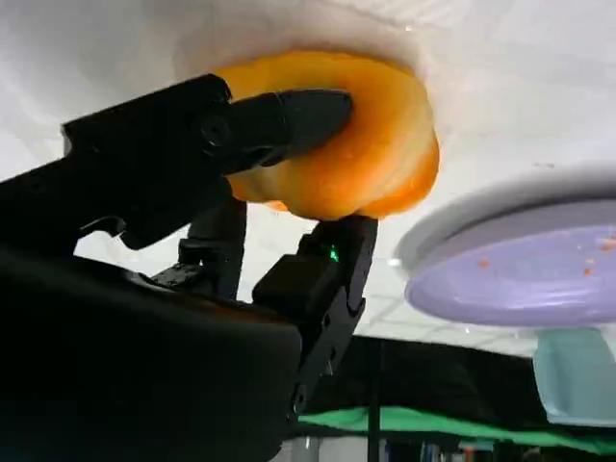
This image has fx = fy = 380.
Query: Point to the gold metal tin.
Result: Not in this picture
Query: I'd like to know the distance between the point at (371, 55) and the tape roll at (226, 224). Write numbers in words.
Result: No tape roll in this image
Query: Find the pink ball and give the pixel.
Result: Not in this picture
